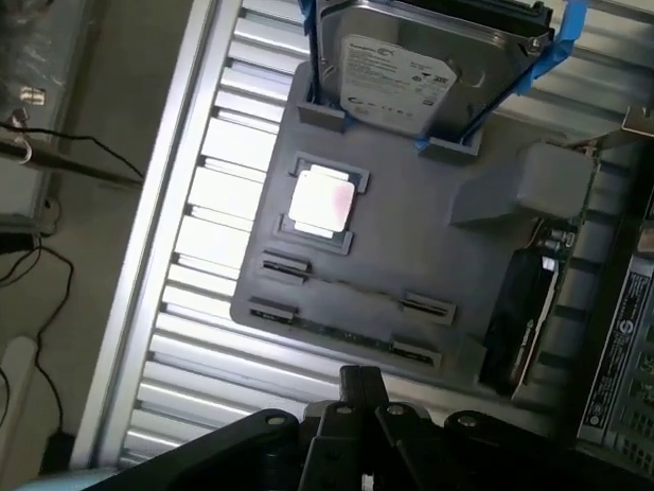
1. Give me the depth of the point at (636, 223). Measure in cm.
30.6 cm
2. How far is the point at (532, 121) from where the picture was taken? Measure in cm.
32.5 cm
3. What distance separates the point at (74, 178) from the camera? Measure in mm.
1210 mm
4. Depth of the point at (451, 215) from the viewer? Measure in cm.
31.7 cm
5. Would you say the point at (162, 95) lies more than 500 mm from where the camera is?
yep
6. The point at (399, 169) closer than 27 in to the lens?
yep
